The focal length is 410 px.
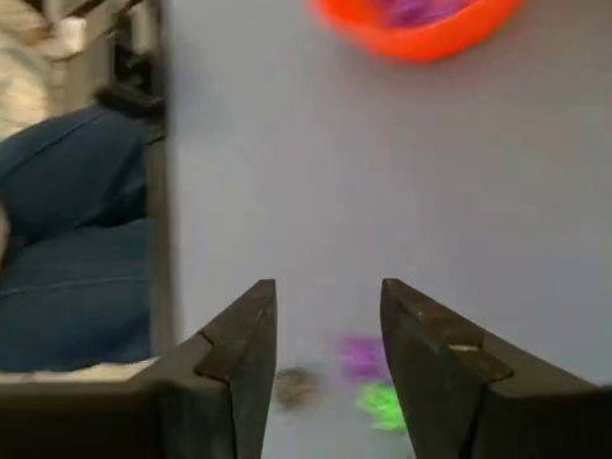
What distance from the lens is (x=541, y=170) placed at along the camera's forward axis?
0.190m

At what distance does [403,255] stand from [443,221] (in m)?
0.026

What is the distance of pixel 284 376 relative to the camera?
237 millimetres

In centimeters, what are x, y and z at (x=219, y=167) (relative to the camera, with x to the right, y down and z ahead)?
(-6.0, -4.3, 28.6)

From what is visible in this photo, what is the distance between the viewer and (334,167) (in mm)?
242

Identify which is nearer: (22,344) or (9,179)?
(22,344)

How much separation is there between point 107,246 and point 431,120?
1.587 ft

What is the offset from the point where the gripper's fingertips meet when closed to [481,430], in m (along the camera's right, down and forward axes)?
(0.020, 0.012, -0.045)

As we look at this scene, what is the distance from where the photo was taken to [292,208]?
9.92 inches

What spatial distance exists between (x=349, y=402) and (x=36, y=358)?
0.493m

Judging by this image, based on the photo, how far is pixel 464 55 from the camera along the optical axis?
0.214 meters

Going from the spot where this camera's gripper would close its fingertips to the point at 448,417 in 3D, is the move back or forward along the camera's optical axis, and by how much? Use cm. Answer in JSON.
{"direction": "back", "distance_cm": 3.5}

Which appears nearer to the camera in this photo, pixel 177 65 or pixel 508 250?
pixel 508 250

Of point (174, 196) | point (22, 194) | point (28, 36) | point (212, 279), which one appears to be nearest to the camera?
point (212, 279)

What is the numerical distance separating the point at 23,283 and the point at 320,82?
0.509m

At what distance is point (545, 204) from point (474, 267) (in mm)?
41

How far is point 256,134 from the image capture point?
0.899 feet

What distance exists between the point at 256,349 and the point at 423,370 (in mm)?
34

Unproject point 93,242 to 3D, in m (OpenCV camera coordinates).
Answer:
(-0.296, 0.019, 0.565)

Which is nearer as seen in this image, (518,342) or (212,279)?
(518,342)

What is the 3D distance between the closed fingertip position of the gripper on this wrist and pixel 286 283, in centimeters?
13.9

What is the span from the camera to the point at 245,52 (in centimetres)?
29.0

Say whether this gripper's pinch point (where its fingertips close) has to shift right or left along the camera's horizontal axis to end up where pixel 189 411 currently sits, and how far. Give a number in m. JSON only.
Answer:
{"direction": "left", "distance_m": 0.019}

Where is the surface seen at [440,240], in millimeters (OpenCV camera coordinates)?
(66, 5, 207)

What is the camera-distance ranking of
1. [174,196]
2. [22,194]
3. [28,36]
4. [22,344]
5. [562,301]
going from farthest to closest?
[28,36] → [22,194] → [22,344] → [174,196] → [562,301]

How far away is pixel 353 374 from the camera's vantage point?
8.55 inches

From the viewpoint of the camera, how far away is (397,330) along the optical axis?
0.098 meters
